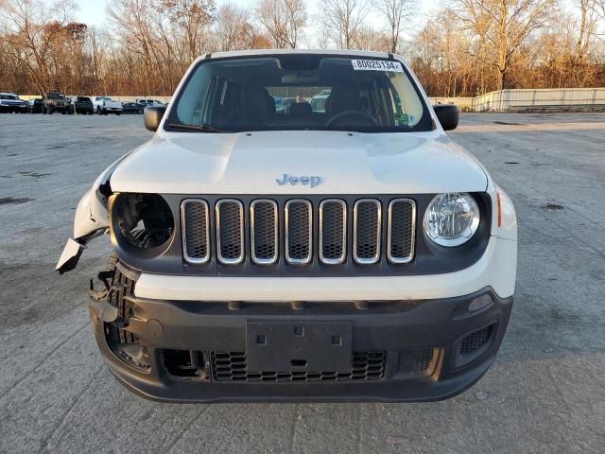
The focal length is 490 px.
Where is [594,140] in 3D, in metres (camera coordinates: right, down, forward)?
(9.80, -2.91, 16.30)

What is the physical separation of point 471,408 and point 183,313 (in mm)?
1586

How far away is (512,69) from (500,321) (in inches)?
2152

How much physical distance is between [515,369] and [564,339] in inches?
22.6

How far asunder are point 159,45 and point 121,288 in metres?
69.3

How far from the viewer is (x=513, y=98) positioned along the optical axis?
148ft

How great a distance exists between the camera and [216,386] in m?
2.08

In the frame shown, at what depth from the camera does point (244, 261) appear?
80.2 inches

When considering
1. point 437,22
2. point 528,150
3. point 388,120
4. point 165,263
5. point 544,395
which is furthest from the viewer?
point 437,22

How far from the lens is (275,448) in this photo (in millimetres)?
2244

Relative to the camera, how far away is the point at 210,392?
2.07 m

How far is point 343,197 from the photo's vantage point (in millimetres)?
1998

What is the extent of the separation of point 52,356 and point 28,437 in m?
0.78

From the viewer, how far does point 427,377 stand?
2121 mm

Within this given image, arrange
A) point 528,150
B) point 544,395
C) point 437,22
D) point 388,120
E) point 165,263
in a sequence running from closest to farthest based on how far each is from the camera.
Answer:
point 165,263
point 544,395
point 388,120
point 528,150
point 437,22

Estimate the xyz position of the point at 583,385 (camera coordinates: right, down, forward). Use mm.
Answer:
(1562, 879, 2693)

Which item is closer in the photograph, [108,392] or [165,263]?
[165,263]

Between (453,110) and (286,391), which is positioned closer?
(286,391)

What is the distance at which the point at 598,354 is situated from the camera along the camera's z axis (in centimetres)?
301

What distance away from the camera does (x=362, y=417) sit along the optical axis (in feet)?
8.06

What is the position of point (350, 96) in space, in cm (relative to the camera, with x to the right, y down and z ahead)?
(34, -94, 348)

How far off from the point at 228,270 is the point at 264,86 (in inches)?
74.3
